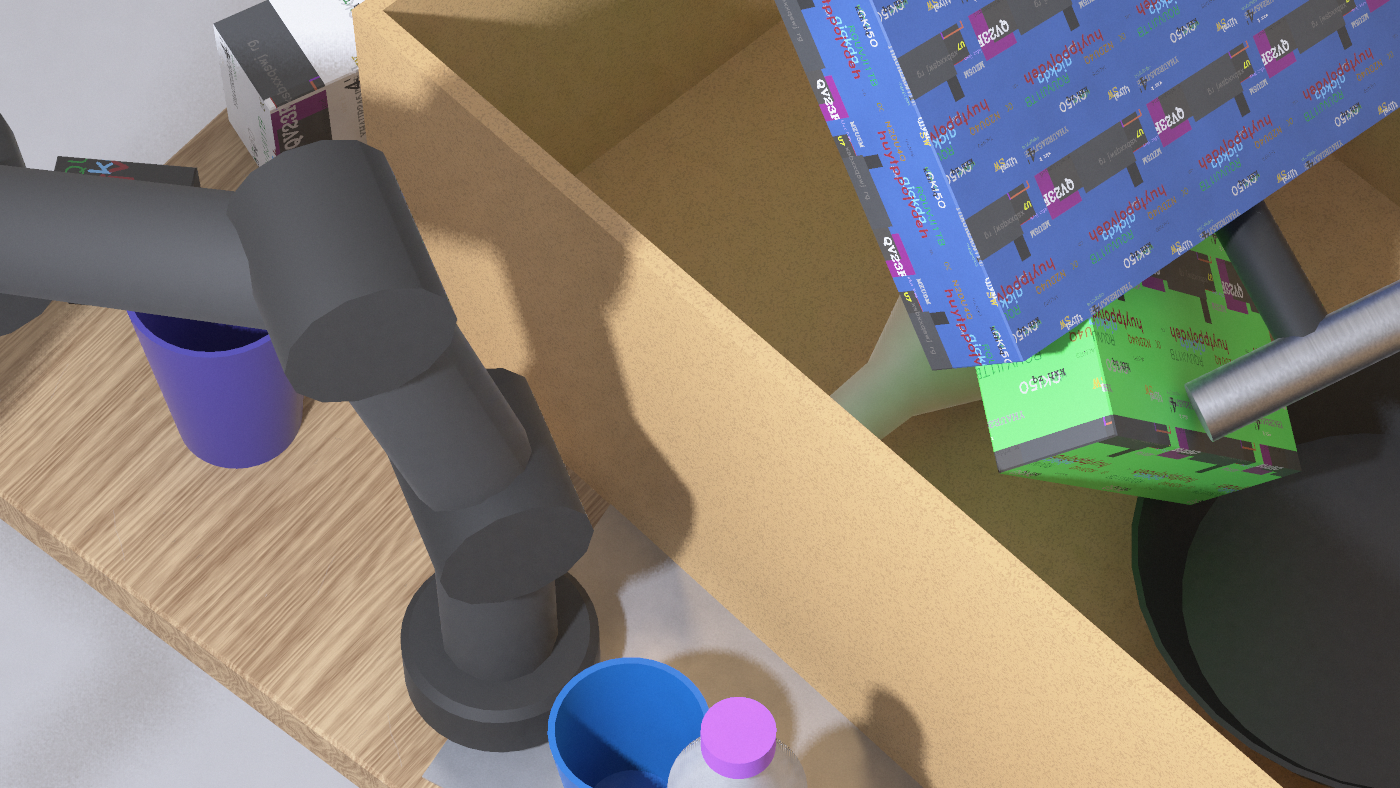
[request] Estimate the camera's range to the spot at (865, 689).
A: 108 cm
B: 170 cm
C: 69 cm
D: 267 cm
[reply] B: 170 cm
[request] Of the spot at (103, 107) and the spot at (1271, 427), which sits deeper in the scene?
A: the spot at (1271, 427)
B: the spot at (103, 107)
[reply] B: the spot at (103, 107)
[request] Estimate the distance between the camera and the spot at (1173, 675).
A: 175 cm
B: 40 cm
C: 84 cm
[reply] A: 175 cm
